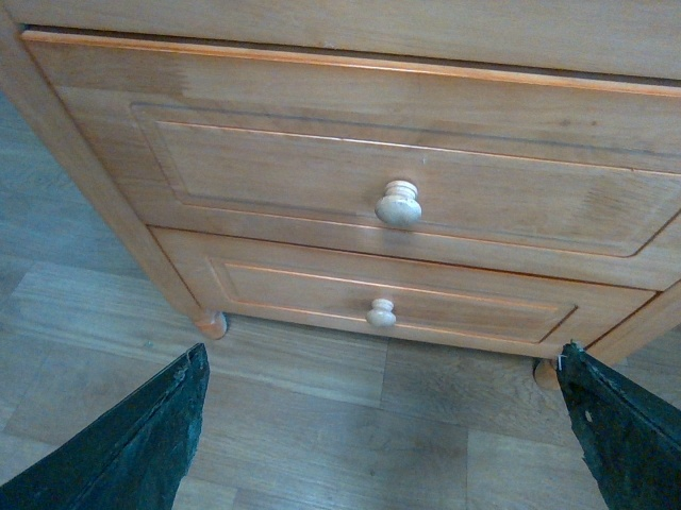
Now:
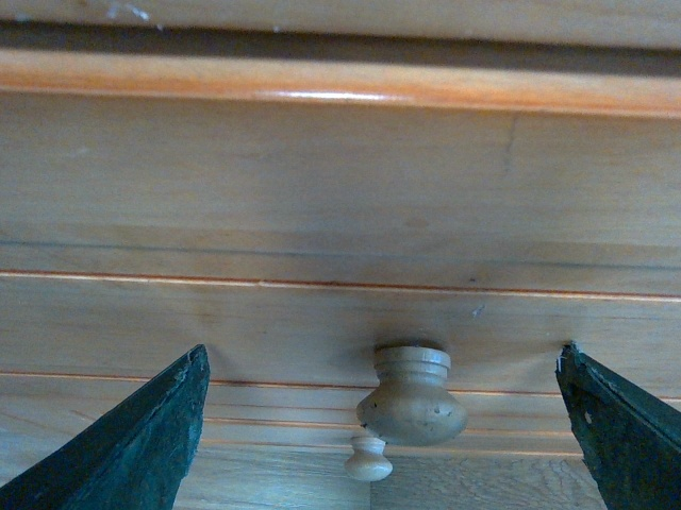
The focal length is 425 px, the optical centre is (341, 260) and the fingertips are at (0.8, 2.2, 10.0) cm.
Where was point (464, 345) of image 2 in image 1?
[428, 185]
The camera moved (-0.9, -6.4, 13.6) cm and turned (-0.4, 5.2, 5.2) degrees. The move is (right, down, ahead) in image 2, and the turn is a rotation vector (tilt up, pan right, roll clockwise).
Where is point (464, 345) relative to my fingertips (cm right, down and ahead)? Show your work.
Match in image 1: (428, 185)
Lens distortion: small
With the camera's turn undone = (428, 185) rotated by (0.4, -5.2, -5.2) degrees = (381, 177)
Shift in y = 177 - 345 = -168 px
Pixels from centre = 177 - 260 = -83 px
Depth = (focal length · move down - pixels from centre · move ahead) / shift = (425 · (-6.4) - (-83) · 13.6) / (-168) = (-2720 - (-1128.8)) / (-168) = -1591.2 / (-168) = 9.5 cm
Right of the camera = (x - centre x) · depth / focal length = (464 - 341) · 9.5 / 425 = 2.7 cm
Down from the camera = (y - centre y) · depth / focal length = (345 - 260) · 9.5 / 425 = 1.9 cm
From the fingertips = (right, down, depth) - fingertips = (2.7, 1.9, 9.5) - (0.8, 2.2, 10.0) = (1.9, -0.3, -0.5) cm
If I closed now, would that point be between the fingertips? yes
